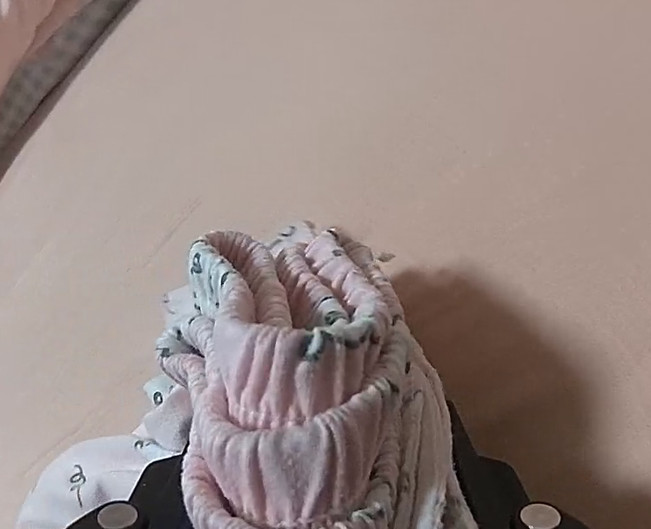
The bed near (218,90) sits 305 mm from the camera.
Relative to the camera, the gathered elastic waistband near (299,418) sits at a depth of 79 mm.
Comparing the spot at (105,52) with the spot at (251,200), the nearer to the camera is the spot at (251,200).
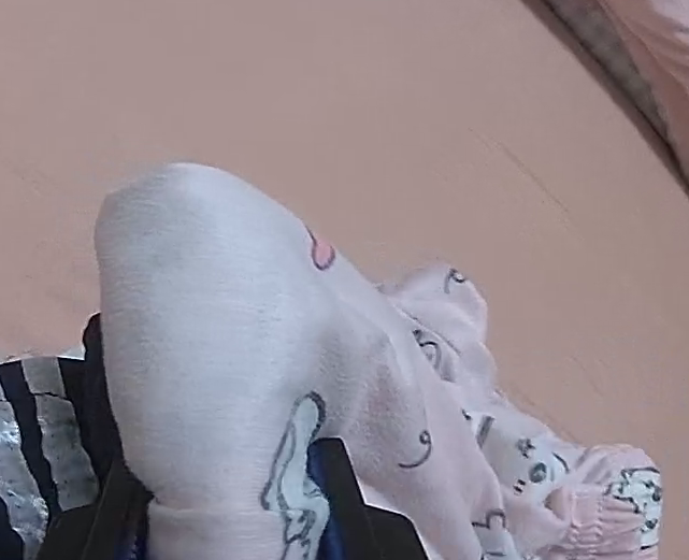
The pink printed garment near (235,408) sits 84 mm from the camera.
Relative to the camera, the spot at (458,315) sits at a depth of 169 mm.
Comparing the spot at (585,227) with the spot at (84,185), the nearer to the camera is the spot at (84,185).
